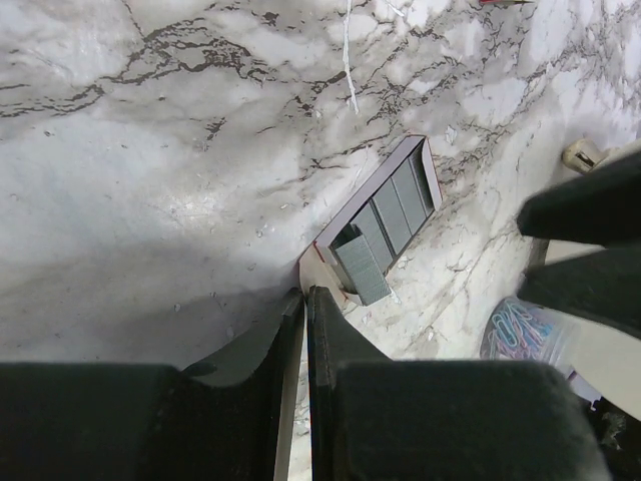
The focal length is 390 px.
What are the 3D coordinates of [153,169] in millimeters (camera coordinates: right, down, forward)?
(-44, -20, 102)

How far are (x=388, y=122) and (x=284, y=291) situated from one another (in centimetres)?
8.0

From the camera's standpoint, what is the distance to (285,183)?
13.3 cm

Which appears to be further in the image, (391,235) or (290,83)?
(391,235)

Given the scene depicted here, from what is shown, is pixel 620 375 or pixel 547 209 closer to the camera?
pixel 547 209

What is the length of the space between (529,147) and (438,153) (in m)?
0.120

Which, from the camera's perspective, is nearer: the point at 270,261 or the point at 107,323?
the point at 107,323

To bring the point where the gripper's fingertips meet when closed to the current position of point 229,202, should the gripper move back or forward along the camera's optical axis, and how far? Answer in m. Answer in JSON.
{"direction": "back", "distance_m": 0.029}

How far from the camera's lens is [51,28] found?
0.261ft

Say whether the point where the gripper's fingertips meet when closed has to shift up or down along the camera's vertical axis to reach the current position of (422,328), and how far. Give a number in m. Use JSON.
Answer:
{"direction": "down", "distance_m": 0.031}

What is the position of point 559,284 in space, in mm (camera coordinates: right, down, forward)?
(67, 11, 111)

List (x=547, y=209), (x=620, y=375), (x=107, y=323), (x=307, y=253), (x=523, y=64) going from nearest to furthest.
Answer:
(x=107, y=323), (x=547, y=209), (x=307, y=253), (x=523, y=64), (x=620, y=375)

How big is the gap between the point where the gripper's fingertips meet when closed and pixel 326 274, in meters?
0.014

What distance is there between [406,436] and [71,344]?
10.0 centimetres

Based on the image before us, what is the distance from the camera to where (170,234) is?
4.33 inches

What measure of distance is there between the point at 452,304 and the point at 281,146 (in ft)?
0.577

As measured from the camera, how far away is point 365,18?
13.7 centimetres

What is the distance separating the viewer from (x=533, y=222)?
13.4cm

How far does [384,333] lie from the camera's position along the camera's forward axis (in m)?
0.207

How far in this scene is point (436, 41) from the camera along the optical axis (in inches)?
6.61

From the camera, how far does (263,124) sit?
121 mm

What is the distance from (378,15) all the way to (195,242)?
0.103 meters

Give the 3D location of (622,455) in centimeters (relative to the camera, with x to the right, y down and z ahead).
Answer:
(28.0, 19.7, 36.6)

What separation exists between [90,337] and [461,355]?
25.9 centimetres

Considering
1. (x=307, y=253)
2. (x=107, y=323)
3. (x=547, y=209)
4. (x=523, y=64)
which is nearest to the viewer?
(x=107, y=323)

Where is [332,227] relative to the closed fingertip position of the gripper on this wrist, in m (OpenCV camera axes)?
(0.010, -0.025, 0.003)

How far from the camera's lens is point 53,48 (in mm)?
81
